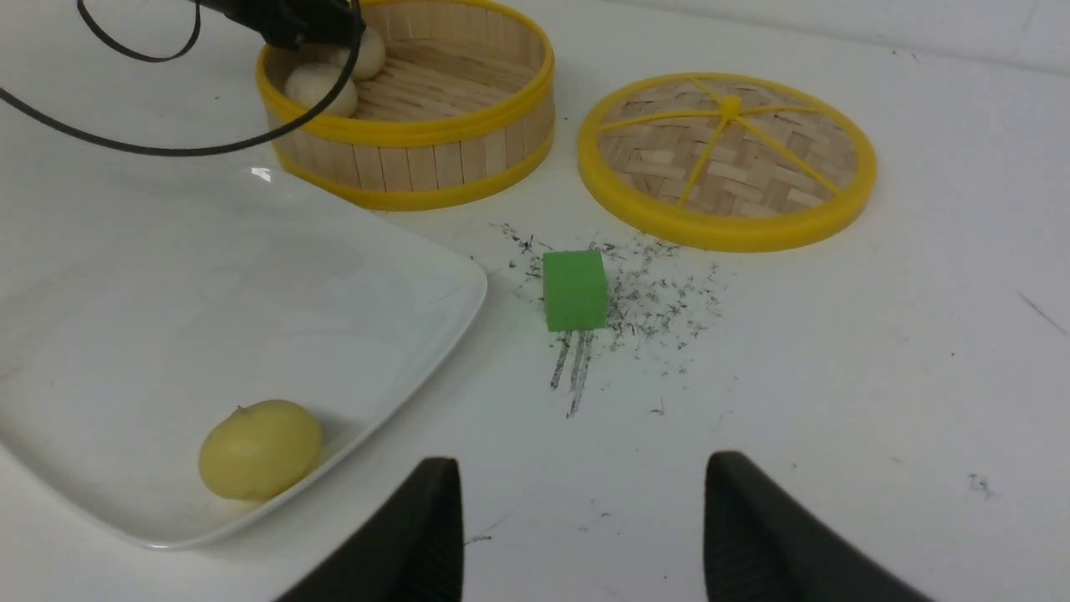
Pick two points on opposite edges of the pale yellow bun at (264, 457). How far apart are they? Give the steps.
Actual span ≈ 4.2 cm
Opposite edges: (230, 416), (290, 488)
Apparent span = √((290 - 230)² + (488 - 416)²) = 94 px
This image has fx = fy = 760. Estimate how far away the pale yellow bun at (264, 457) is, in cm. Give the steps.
Depth = focal length · actual span / apparent span = 760 · 4.2 / 94 = 34.0 cm
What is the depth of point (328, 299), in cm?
46.3
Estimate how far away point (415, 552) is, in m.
0.088
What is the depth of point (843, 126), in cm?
58.2
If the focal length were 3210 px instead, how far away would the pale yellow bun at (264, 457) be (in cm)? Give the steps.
Depth = focal length · actual span / apparent span = 3210 · 4.2 / 94 = 143.4 cm
